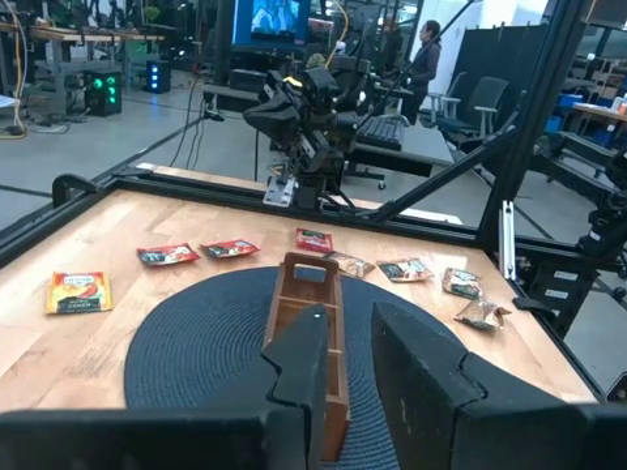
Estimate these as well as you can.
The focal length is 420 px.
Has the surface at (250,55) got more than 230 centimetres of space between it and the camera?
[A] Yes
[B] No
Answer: [B] No
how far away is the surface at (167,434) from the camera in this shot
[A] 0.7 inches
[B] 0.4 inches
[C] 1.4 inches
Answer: [C] 1.4 inches
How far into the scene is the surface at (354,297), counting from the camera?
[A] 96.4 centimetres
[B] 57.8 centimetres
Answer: [B] 57.8 centimetres
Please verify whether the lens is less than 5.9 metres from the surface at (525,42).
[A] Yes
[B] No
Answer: [A] Yes
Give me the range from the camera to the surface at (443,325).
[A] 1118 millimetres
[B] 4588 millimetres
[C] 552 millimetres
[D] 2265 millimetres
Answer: [C] 552 millimetres
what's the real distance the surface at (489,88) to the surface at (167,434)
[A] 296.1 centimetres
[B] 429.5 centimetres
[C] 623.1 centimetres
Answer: [B] 429.5 centimetres
